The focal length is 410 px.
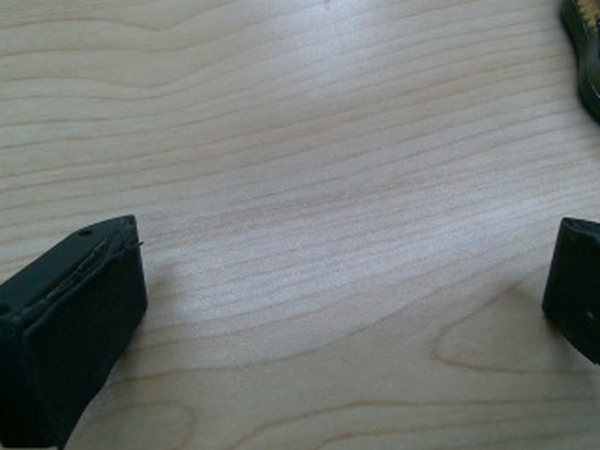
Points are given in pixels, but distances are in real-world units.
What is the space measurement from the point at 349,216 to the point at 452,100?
0.050 meters

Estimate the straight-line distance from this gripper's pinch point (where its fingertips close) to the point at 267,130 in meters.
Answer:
0.036

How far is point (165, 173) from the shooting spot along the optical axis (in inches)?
4.40

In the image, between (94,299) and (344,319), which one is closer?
(94,299)

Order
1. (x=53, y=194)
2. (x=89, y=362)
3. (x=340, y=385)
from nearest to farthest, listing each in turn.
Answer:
(x=89, y=362)
(x=340, y=385)
(x=53, y=194)

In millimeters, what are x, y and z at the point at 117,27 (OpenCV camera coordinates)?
(-61, -66, 136)

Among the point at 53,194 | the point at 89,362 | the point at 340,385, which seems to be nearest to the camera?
the point at 89,362

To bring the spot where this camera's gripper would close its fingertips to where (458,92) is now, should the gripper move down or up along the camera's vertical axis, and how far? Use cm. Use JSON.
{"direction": "up", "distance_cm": 4.2}

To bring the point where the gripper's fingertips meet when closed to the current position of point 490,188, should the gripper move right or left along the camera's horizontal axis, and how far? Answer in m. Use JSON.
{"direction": "right", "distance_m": 0.040}

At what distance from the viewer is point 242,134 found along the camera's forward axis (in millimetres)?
117

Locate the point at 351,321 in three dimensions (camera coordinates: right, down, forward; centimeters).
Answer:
(1.2, 2.2, 9.5)

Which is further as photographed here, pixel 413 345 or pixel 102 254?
pixel 413 345

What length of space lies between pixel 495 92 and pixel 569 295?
0.070 meters

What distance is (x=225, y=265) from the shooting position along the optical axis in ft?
0.331

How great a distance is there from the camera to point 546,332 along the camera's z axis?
9.2 centimetres

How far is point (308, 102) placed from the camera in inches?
4.76

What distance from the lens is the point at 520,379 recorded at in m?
0.088

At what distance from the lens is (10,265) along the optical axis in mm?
102

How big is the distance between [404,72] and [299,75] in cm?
3.2

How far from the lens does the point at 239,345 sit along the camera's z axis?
0.093 metres

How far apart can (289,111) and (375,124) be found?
1.00 inches

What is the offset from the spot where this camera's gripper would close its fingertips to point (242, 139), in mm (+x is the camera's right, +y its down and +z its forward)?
(-27, -26, 4)

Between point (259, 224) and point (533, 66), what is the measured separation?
0.099m

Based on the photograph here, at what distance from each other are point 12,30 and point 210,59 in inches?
2.75

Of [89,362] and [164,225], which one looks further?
[164,225]

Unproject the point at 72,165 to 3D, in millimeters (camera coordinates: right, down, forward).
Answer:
(-64, -16, 113)

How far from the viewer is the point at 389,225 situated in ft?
0.342
